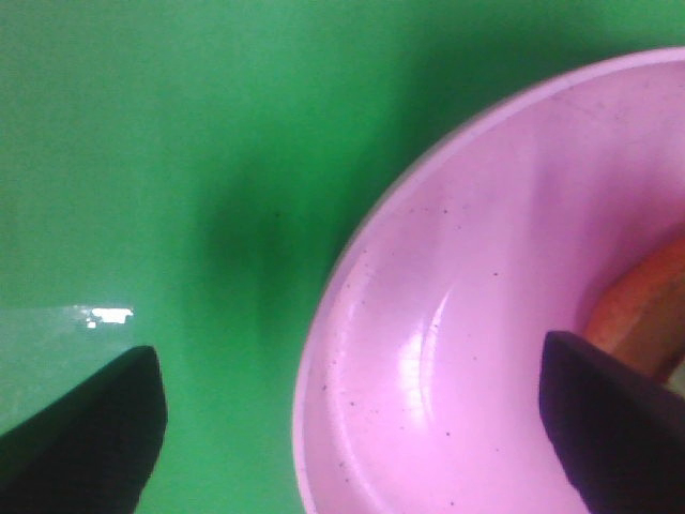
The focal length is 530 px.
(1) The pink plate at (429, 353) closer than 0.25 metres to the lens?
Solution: yes
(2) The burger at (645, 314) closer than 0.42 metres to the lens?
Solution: yes
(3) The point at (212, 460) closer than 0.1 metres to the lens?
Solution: no
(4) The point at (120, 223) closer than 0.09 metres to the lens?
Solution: no
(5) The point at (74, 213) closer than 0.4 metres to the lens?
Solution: yes
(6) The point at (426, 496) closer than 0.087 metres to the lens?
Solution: no
